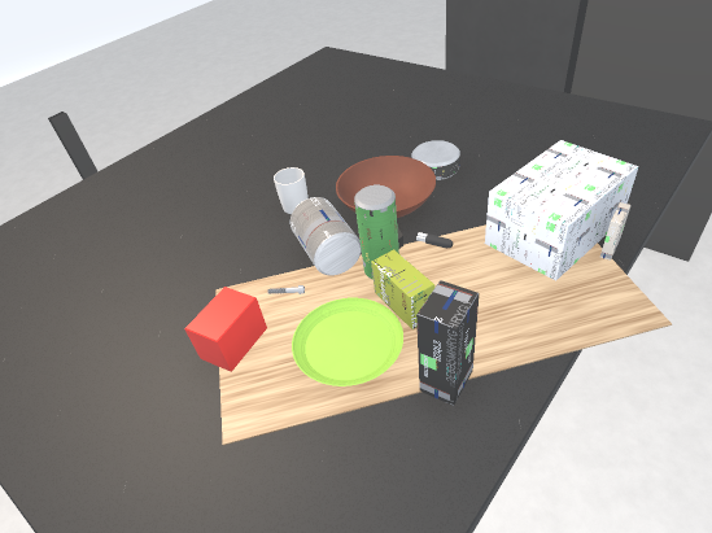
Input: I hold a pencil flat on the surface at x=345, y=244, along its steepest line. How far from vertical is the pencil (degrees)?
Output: 1
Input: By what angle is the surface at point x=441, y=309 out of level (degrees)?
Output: 0
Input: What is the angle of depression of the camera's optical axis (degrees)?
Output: 42
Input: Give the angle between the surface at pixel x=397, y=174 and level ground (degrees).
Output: 46
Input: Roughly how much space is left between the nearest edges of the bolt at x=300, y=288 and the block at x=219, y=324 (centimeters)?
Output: 5.1
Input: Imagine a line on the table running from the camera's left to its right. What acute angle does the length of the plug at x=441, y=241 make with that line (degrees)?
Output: 29
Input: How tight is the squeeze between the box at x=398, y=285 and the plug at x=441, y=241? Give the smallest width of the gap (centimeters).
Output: 8.9
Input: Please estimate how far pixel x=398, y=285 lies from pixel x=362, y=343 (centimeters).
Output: 8.7
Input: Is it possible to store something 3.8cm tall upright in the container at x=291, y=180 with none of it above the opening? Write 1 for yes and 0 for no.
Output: 1
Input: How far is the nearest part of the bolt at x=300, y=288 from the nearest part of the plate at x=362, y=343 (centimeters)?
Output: 4.5
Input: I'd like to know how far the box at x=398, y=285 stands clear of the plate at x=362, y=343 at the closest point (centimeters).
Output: 0.8
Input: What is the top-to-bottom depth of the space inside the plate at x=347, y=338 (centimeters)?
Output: 1.0
